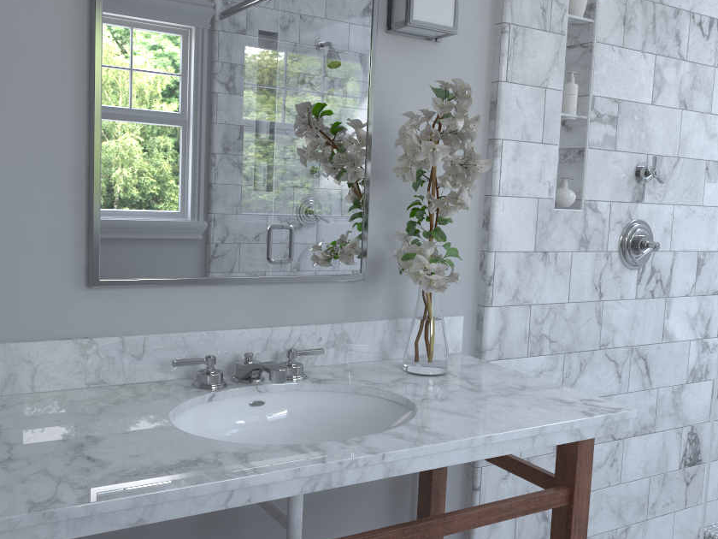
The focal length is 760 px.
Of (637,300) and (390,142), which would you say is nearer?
(390,142)

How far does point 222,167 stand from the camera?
176 centimetres

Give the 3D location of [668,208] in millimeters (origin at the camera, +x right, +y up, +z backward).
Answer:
(1947, 384, -4738)

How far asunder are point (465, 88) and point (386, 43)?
43 cm

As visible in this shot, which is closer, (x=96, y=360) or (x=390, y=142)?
(x=96, y=360)

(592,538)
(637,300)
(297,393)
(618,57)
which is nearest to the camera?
(297,393)

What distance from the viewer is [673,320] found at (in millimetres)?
4480

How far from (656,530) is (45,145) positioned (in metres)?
3.85

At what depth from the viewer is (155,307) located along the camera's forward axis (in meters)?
1.74

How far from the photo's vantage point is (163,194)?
1695 millimetres

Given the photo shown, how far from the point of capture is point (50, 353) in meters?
1.61

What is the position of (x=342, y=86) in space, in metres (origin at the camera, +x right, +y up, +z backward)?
(-0.04, 0.46, -1.90)

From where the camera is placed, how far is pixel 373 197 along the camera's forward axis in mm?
2013

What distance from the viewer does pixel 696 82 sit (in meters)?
5.00

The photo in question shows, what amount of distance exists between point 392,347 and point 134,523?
3.48ft

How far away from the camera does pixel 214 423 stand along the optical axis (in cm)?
167

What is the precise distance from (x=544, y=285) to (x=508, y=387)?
3.08 meters

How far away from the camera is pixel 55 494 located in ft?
3.59

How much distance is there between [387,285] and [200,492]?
101 centimetres

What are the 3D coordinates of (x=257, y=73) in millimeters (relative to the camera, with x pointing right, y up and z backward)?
(-237, 460, -1778)

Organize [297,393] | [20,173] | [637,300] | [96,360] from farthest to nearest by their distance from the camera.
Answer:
[637,300] > [297,393] > [96,360] > [20,173]

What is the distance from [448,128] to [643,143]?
11.9 ft

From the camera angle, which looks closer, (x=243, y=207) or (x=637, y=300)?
(x=243, y=207)
